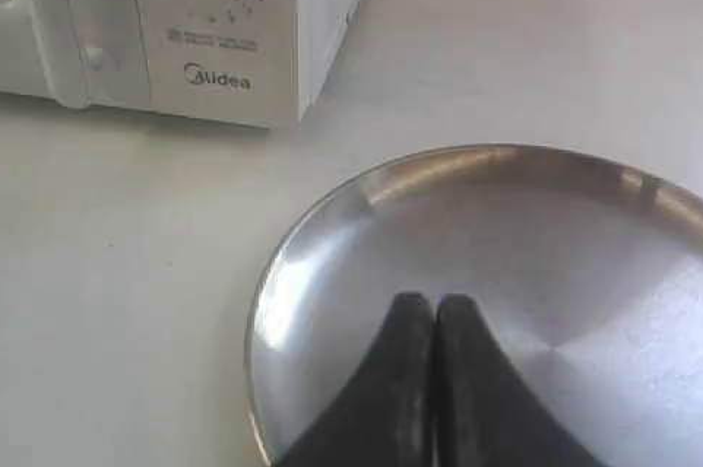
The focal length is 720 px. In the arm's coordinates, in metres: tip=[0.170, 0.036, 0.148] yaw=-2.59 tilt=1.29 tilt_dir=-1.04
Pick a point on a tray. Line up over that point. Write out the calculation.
Tray: pixel (665, 321)
Going straight down, the gripper lands: below the image
Gap right in the image ≈ 0.124 m
Gap up in the image ≈ 0.142 m
Image right, in the arm's axes = (cos(yaw), sin(yaw)) = (cos(-2.59), sin(-2.59)) = (-0.852, -0.524)
Image up, in the arm's axes = (-sin(yaw), cos(yaw)) = (0.524, -0.852)
Move = gap right · image right + gap up · image up = 0.124 · (-0.852, -0.524) + 0.142 · (0.524, -0.852) = (-0.031, -0.186) m
Goal = tip + move = (0.170, 0.036) + (-0.031, -0.186) = (0.139, -0.150) m
Distance to move = √((-0.031)² + (-0.186)²) = 0.189 m
Lined up before the move (within 0.02 m)? 0.189 ≥ 0.02, so no
